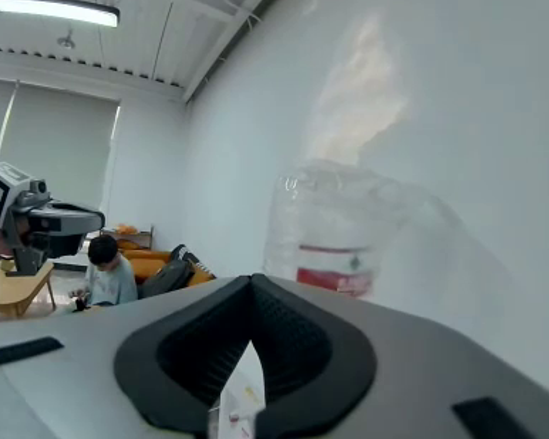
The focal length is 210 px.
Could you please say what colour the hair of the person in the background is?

The person's hair is black.

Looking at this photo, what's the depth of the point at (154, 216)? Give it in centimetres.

~254.5 centimetres

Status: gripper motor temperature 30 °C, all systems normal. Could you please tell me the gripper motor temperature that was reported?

30 °C

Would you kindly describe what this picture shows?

A gripper's dark fingers are in the foreground with a clear plastic object near a white wall, while a person sits low down in the background of a bright room beside some robotic equipment.

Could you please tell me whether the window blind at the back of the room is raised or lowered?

Lowered

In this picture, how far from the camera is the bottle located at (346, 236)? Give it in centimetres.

~36.3 centimetres

